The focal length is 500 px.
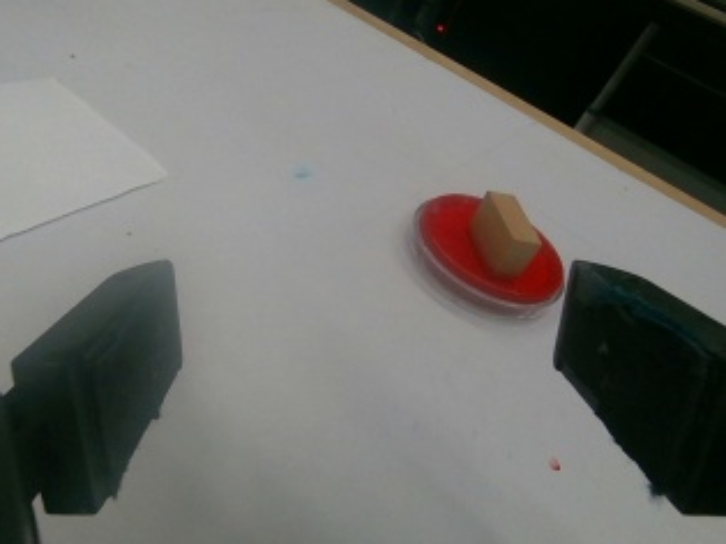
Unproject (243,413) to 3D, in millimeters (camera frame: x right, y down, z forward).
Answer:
(-39, 45, 158)

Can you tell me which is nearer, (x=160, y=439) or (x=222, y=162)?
(x=160, y=439)

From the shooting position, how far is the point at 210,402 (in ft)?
0.513

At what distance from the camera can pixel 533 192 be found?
0.347 metres

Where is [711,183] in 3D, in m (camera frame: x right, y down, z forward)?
(1.012, -0.259, 1.528)

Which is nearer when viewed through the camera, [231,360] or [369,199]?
[231,360]

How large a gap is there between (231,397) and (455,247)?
5.04 inches

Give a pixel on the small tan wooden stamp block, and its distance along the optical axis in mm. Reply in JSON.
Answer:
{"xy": [508, 233], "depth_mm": 221}

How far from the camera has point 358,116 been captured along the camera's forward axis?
34.2 cm

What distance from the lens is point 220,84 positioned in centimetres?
31.2

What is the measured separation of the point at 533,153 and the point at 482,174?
3.20 inches

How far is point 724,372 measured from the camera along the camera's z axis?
6.7cm

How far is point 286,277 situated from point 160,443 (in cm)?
8.7

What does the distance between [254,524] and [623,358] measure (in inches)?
4.12

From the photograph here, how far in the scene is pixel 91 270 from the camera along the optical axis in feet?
0.579

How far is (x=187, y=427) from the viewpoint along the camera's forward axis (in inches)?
5.83

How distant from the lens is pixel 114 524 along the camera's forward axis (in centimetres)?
12.3

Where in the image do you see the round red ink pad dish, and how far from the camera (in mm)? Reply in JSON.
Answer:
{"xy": [445, 259], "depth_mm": 231}

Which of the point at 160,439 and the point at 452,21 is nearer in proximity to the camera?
the point at 160,439
